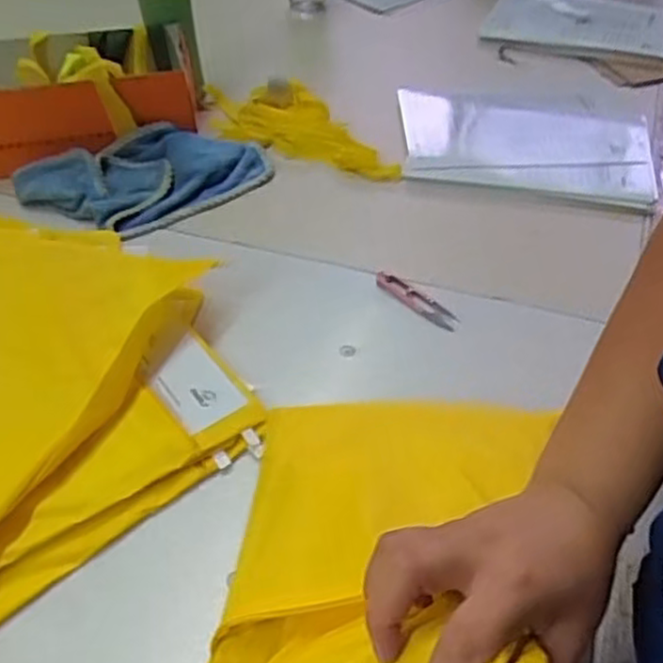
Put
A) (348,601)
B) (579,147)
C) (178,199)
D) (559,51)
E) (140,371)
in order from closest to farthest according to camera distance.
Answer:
(348,601) < (140,371) < (178,199) < (579,147) < (559,51)

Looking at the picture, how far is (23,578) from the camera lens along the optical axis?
52.3 centimetres

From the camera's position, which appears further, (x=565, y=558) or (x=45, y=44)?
(x=45, y=44)

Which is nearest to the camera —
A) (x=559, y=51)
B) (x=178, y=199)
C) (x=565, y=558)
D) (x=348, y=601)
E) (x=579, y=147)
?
(x=565, y=558)

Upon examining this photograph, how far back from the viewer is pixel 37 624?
0.508 m

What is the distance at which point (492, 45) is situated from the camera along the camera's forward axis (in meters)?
1.286

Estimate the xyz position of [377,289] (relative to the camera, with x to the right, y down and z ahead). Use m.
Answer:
(0.048, -0.045, 0.763)

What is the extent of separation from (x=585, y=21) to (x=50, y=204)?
102.6 cm

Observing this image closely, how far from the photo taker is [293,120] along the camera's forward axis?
101.7 centimetres

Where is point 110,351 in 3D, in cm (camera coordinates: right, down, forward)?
(-19.7, 1.8, 65.2)

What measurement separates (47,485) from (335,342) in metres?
0.282

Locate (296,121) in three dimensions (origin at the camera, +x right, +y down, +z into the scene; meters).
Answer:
(-0.049, -0.294, 1.017)

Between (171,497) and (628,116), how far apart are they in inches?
35.05

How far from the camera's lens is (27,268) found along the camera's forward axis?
0.725 metres

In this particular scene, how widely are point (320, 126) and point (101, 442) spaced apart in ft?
1.972

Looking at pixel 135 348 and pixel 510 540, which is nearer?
pixel 510 540

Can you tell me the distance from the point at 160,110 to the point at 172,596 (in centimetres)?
60.0

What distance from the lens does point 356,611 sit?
16.18 inches

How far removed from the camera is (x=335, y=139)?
98.5 centimetres

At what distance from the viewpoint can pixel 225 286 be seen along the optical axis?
2.450ft

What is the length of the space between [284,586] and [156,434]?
0.211 metres

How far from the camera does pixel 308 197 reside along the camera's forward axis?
89.5cm

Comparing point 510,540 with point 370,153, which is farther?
point 370,153
